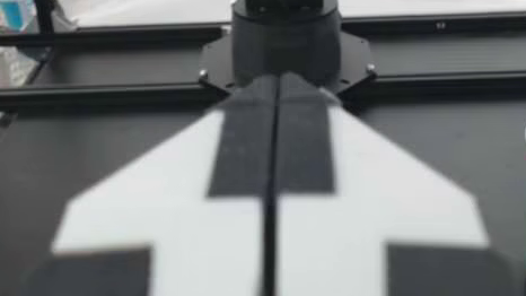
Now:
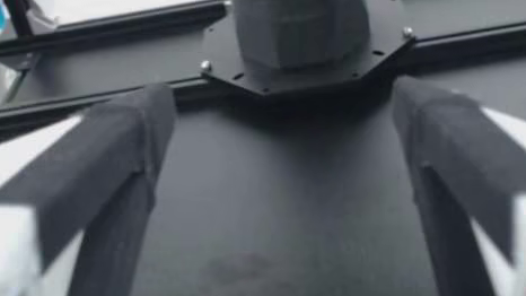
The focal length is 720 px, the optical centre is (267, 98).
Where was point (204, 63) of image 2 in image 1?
[202, 72]
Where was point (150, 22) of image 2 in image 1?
[156, 34]
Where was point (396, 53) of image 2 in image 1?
[359, 84]
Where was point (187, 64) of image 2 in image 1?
[186, 72]
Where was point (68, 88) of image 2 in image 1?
[78, 79]
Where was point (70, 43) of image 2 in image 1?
[84, 43]
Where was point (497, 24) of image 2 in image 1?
[442, 72]
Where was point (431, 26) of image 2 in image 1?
[390, 68]
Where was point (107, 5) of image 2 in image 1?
[120, 15]
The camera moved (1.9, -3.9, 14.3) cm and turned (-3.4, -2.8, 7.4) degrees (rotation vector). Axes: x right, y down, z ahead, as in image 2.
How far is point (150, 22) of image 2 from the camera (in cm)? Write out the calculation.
Match in image 1: (156, 34)
Lens distortion: small
Without the rotation = (156, 34) rotated by (3.4, 2.8, -7.4) degrees = (181, 4)
Parallax in x = 181 − 150 = 31 px
Pixels from centre = 181 − 267 = -86 px
Depth = (focal length × move right − pixels from centre × move ahead) / parallax = (720 × 1.9 − (-86) × 14.3) / 31 = (1368 − (-1229.8)) / 31 = 2597.8 / 31 = 83.8 cm
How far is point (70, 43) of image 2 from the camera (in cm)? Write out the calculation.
Match in image 1: (84, 43)
Lens distortion: small
Without the rotation = (84, 43) rotated by (3.4, 2.8, -7.4) degrees = (112, 22)
Parallax in x = 112 − 70 = 42 px
Pixels from centre = 112 − 267 = -155 px
Depth = (focal length × move right − pixels from centre × move ahead) / parallax = (720 × 1.9 − (-155) × 14.3) / 42 = (1368 − (-2216.5)) / 42 = 3584.5 / 42 = 85.3 cm
